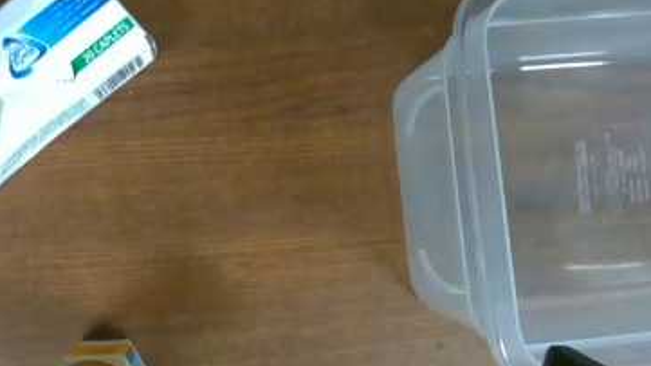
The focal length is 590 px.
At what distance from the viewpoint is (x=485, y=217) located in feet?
0.627

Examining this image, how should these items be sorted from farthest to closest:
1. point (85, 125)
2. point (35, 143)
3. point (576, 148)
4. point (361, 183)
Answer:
1. point (576, 148)
2. point (361, 183)
3. point (85, 125)
4. point (35, 143)

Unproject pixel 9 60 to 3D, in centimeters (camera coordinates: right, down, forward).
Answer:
(-12.4, -4.8, 21.6)

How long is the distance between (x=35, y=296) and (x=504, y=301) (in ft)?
0.620

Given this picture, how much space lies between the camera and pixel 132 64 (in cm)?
23.9

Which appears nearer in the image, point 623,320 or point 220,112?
point 220,112

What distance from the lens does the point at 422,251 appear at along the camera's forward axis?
0.285 metres

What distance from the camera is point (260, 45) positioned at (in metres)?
0.272

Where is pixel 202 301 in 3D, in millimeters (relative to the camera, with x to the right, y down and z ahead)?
(-55, 53, 259)

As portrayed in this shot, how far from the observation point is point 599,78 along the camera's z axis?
1.022ft

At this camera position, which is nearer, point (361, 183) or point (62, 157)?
point (62, 157)

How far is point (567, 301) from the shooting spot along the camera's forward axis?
0.300m

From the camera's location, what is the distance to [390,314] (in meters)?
0.279

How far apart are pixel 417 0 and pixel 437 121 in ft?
0.198

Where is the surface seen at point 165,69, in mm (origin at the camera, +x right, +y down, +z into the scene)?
(-74, -52, 261)

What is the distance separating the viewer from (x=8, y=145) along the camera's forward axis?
21.9 centimetres

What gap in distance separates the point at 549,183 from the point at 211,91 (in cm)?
17.1

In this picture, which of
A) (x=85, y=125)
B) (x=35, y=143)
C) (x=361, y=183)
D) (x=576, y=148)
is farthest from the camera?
(x=576, y=148)

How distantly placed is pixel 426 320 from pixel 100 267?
15.2 centimetres

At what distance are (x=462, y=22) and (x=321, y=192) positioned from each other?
11.0 cm

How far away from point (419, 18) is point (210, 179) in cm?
12.8

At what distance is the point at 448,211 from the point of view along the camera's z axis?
288mm

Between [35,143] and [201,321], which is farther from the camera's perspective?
[201,321]
